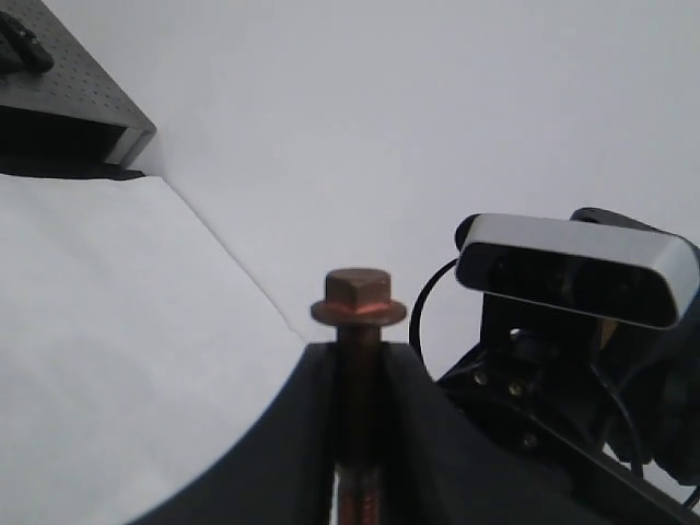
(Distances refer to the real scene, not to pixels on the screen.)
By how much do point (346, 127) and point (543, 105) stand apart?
251 millimetres

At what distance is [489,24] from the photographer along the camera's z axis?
2.164 ft

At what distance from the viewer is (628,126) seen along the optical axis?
62.8cm

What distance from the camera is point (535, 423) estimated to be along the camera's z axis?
183 millimetres

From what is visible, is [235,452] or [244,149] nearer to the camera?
[235,452]

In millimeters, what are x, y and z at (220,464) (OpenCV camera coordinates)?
(-17, 30, 73)

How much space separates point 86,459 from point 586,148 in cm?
60.0

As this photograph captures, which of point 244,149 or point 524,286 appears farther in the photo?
point 244,149

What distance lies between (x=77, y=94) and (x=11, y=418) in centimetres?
46.9

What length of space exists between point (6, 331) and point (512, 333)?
416 mm

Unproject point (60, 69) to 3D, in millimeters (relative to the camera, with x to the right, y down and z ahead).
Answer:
(-391, -229, 736)

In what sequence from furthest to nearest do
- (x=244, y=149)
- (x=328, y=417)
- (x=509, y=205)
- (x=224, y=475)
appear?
(x=244, y=149) > (x=509, y=205) > (x=328, y=417) > (x=224, y=475)

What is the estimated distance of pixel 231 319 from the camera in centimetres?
69.4

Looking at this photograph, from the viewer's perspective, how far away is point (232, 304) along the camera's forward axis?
2.375ft

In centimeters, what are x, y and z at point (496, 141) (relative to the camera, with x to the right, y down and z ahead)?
(18.1, -12.2, 67.7)

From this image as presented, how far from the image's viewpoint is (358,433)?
0.107 m

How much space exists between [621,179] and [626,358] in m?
0.505

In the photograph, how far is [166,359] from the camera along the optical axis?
0.557m

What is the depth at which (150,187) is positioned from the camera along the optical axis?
792 millimetres

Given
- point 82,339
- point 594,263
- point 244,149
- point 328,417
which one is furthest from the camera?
point 244,149

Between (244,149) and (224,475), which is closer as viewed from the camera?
(224,475)

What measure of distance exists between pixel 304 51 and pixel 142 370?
46.0 centimetres

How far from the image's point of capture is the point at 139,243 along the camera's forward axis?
0.672 m
